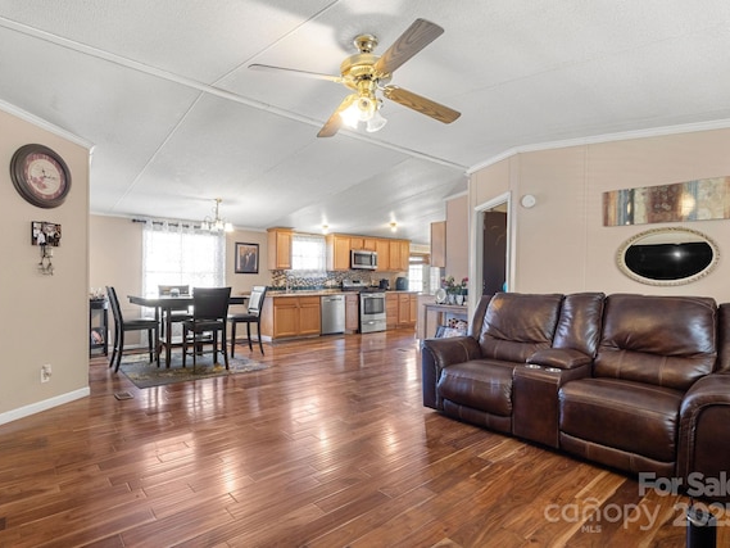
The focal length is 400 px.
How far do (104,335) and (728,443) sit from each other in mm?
6387

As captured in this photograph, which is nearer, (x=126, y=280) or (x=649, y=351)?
(x=649, y=351)

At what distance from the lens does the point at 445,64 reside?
8.57 ft

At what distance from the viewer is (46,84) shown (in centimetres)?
273

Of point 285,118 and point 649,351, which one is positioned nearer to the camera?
point 649,351

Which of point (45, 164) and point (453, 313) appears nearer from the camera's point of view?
point (45, 164)

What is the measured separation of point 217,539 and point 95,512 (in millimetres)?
676

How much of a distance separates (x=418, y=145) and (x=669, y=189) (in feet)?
7.41

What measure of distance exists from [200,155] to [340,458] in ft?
11.2

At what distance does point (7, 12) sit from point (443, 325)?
5354 millimetres

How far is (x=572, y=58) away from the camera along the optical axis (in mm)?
2437

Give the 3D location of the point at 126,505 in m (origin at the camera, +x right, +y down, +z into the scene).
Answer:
(-1.18, 1.14, 1.94)

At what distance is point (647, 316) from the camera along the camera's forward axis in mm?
2806

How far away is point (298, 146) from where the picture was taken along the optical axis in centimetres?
429

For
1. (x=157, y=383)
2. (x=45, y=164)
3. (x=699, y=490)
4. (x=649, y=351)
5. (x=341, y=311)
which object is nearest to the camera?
(x=699, y=490)

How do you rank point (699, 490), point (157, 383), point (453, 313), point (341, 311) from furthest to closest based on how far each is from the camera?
point (341, 311) → point (453, 313) → point (157, 383) → point (699, 490)

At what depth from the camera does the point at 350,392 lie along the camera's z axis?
391 centimetres

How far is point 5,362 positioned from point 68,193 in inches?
58.1

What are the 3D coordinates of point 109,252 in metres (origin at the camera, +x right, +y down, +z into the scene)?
(-3.88, -0.33, 5.97)

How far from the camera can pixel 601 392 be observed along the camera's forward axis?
2413 mm

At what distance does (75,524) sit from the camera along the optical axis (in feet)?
5.86

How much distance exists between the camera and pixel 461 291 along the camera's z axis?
562 centimetres

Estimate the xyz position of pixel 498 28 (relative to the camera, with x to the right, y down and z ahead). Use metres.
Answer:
(0.75, -1.37, 2.22)
